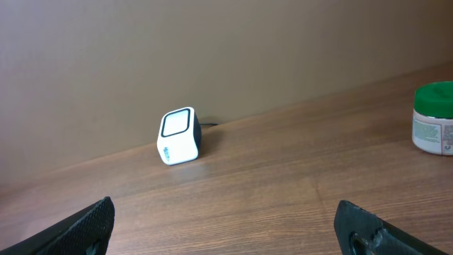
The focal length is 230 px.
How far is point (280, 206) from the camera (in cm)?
32.8
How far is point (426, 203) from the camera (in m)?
0.263
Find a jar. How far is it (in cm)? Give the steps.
Position in the image: (433, 103)
Edges: (432, 83), (432, 152)
Size in the image = 152 − 83 = 69 px
Physical size ≈ 9.6 cm
Depth = focal length × physical size ÷ size in the image = 230 × 9.6 ÷ 69 = 32.0 cm
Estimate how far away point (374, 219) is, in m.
0.073
